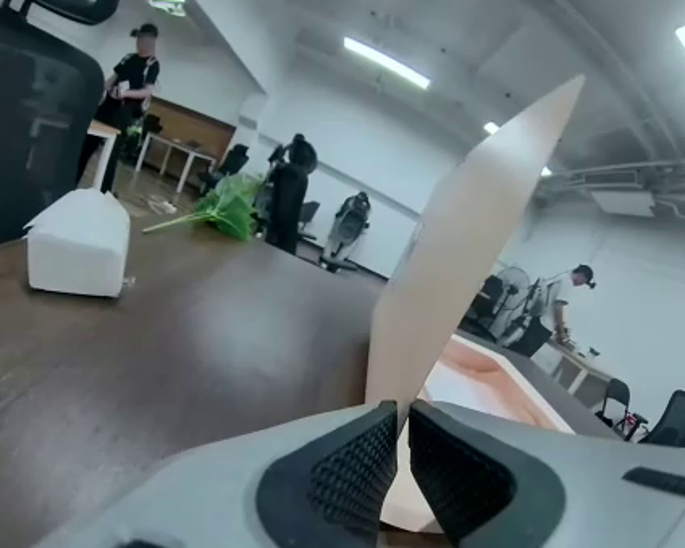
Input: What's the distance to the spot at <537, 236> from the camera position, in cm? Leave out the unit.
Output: 387.1
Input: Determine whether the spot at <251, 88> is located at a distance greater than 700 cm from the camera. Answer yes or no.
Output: no
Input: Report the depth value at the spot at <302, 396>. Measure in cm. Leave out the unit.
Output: 20.6
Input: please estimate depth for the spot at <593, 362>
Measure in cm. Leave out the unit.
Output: 169.9
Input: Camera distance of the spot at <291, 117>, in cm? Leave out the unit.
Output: 403.9
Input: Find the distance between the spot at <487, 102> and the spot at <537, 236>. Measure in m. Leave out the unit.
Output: 2.866
